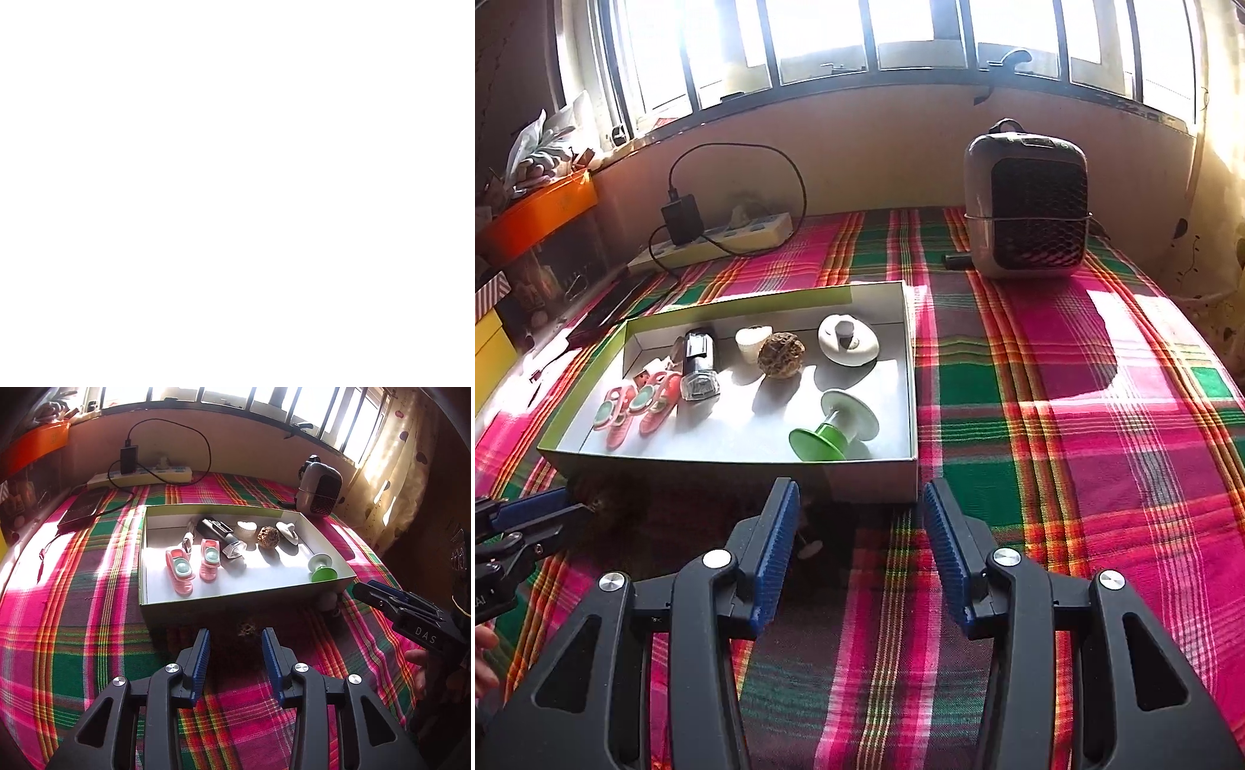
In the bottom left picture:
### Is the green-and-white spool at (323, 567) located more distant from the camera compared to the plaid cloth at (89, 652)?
Yep

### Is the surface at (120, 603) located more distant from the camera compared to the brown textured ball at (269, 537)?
Nope

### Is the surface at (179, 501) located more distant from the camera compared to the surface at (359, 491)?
Nope

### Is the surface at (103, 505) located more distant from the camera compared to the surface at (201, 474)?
Nope

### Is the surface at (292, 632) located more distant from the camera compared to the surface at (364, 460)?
Nope

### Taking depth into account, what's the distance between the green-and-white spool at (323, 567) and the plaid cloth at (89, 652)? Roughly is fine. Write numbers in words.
Ten inches

